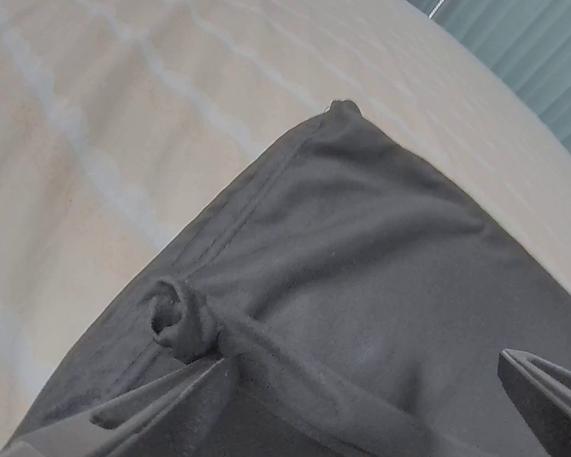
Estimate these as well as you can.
Prompt: So how far away from us is the surface at (x=325, y=17) in this picture? (Unit: mm) Reply in plain English.
Response: It's 352 millimeters away.

Prompt: How far off is the surface at (x=144, y=150) from whoever took this picture? (Unit: mm) Reply in plain English.
Response: Estimated at 149 millimeters.

Prompt: Quick one: depth of the surface at (x=559, y=80)? (Unit: mm) Reply in plain English.
Response: About 859 millimeters.

Prompt: Let me know the depth of the surface at (x=474, y=86). (Unit: mm) Reply in plain English.
Response: Close to 505 millimeters.

Prompt: Distance of the surface at (x=166, y=58) from the lens? (Unit: mm) Reply in plain English.
Response: Maybe 189 millimeters.

Prompt: How far into the scene is the surface at (x=142, y=103), counting from the camera? (Unit: mm) Reply in plain English.
Response: Estimated at 163 millimeters.

